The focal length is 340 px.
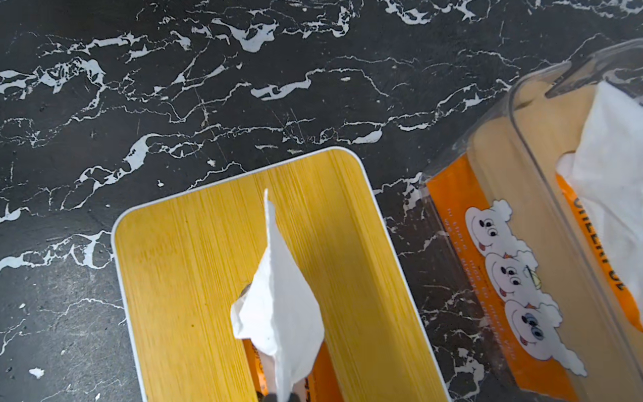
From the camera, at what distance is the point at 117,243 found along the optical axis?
150mm

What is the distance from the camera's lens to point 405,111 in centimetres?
30.7

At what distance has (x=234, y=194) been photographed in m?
0.17

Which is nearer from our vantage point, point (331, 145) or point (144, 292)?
point (144, 292)

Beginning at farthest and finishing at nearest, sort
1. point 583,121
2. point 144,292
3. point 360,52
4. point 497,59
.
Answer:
point 497,59, point 360,52, point 583,121, point 144,292

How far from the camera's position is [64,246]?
0.750ft

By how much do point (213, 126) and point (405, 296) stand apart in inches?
7.67

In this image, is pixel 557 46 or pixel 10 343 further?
pixel 557 46

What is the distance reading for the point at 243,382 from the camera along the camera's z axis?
0.473 ft

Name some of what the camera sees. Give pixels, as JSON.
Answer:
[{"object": "tissue paper", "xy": [278, 307]}]

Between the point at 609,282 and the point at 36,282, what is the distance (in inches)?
14.33

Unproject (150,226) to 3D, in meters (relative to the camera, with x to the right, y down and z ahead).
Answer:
(-0.083, 0.012, 0.154)

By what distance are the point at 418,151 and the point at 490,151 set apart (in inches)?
3.36

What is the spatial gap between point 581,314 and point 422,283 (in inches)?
3.81

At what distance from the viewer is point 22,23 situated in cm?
26.8

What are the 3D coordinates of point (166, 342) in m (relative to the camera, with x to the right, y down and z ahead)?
(-0.070, 0.059, 0.143)

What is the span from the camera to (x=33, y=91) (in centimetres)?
25.5

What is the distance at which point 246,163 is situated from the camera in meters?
0.27
